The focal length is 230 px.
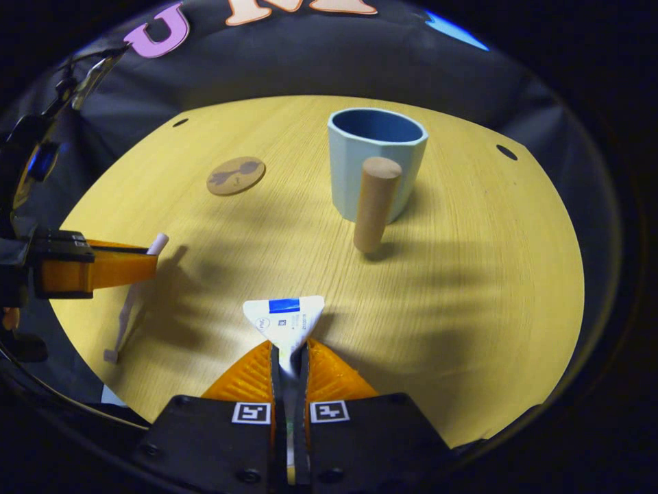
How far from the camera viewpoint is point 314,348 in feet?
0.38

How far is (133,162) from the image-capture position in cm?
34.6

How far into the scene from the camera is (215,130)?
0.37 metres

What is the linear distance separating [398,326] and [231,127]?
48.1 cm

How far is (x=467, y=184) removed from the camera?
0.24 m

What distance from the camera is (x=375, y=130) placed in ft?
0.58

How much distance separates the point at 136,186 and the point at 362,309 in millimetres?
444

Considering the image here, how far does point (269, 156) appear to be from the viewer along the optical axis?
280 millimetres

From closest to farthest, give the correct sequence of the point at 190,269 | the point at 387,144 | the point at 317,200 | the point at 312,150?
1. the point at 387,144
2. the point at 190,269
3. the point at 317,200
4. the point at 312,150

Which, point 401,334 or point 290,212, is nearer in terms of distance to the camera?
point 401,334

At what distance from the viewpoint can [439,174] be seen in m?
0.24

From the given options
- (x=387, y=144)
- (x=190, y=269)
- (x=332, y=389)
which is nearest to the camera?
(x=332, y=389)

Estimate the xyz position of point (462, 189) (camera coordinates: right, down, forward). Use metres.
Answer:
(0.172, -0.080, 0.231)

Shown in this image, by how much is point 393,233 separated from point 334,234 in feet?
0.18

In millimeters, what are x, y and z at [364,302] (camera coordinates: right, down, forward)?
(29, 48, 163)

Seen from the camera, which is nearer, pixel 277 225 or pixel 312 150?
pixel 277 225

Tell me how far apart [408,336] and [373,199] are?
0.12 m

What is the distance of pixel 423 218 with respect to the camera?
0.676 ft

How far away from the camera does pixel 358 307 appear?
16.1 cm

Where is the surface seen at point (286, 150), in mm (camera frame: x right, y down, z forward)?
(-55, -159, 286)

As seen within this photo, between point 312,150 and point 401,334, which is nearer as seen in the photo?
point 401,334

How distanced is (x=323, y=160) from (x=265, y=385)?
0.27 meters

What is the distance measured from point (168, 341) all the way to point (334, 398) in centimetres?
16.5
